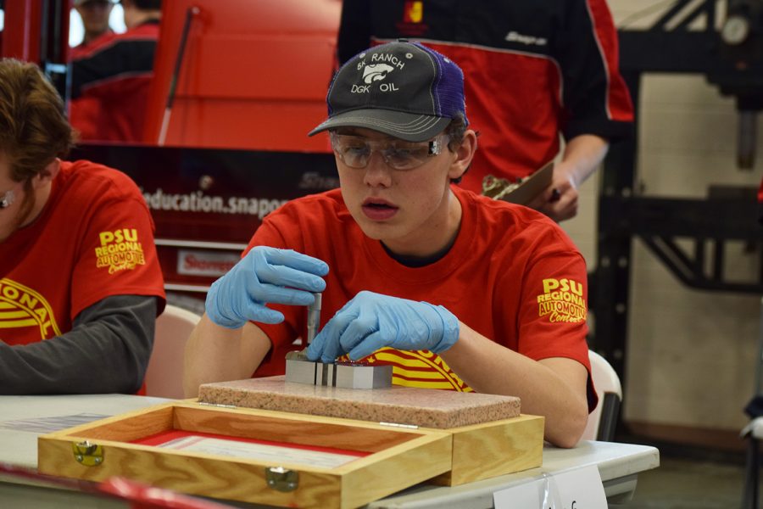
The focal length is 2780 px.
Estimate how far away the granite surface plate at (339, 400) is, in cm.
264.5
